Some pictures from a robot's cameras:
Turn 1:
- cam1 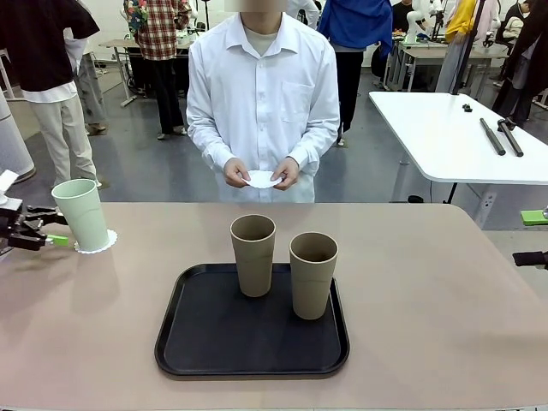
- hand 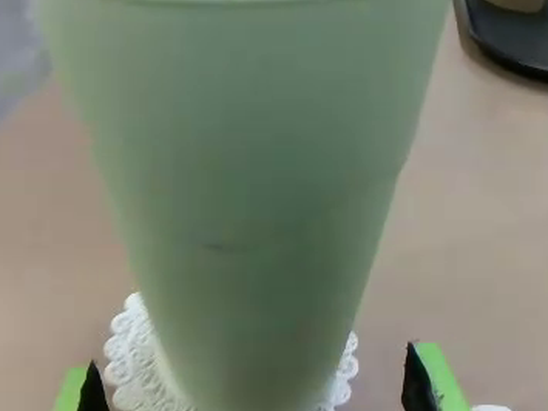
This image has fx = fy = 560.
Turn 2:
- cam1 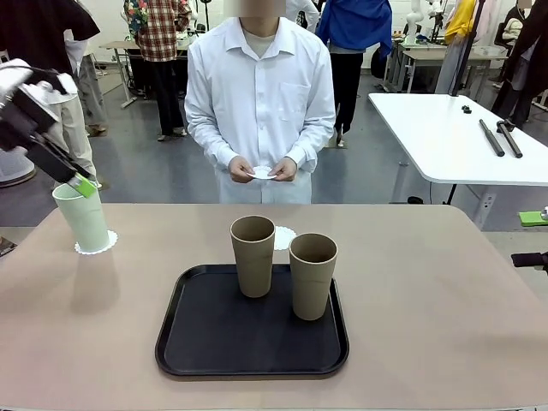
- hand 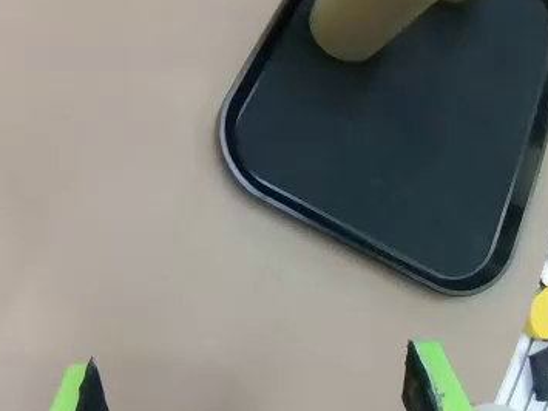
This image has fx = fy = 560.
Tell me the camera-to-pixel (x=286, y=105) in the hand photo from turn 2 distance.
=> about 422 millimetres
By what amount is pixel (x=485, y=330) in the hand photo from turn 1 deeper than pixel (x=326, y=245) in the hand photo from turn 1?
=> about 106 millimetres
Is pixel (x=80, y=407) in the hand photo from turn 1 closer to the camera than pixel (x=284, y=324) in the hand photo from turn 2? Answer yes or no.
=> yes
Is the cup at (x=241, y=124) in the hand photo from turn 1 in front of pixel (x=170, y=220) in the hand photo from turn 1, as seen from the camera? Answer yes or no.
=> yes
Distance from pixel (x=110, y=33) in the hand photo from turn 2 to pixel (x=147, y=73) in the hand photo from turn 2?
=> about 45 millimetres
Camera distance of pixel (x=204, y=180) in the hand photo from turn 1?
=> about 95 millimetres
